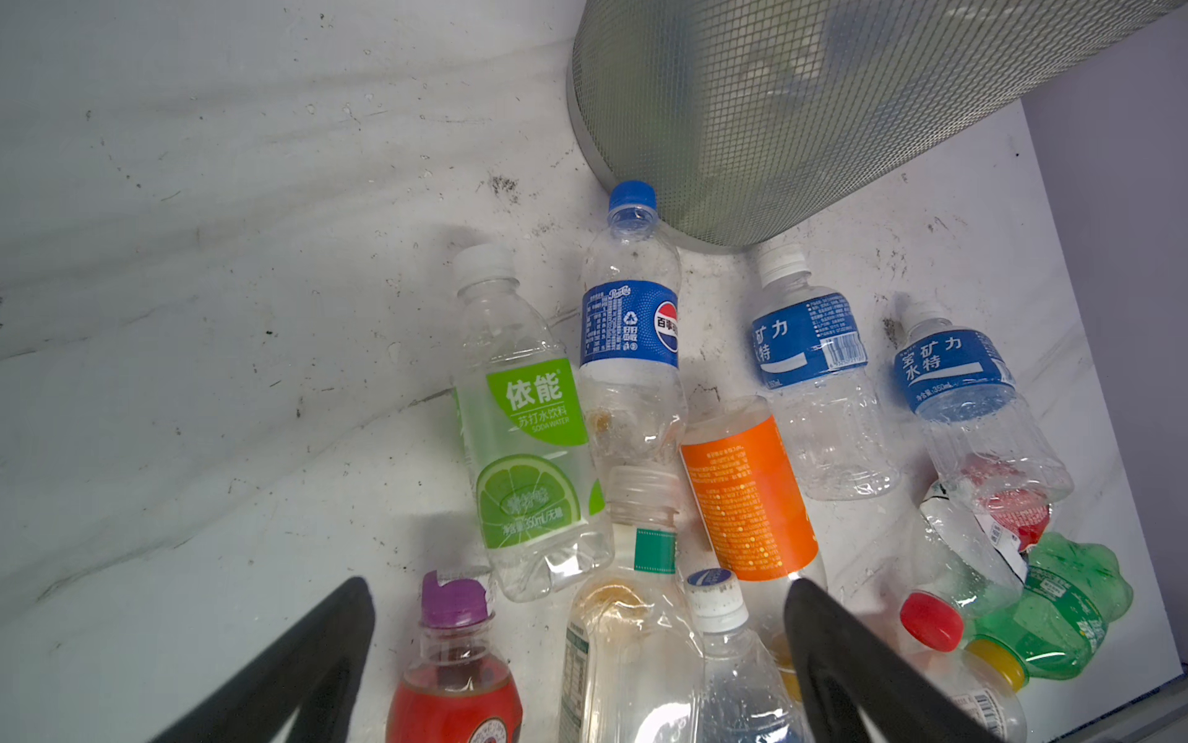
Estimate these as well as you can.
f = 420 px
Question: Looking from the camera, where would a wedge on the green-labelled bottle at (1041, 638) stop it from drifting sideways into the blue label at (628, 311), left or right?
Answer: left

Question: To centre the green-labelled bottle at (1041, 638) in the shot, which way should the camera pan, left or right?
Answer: right

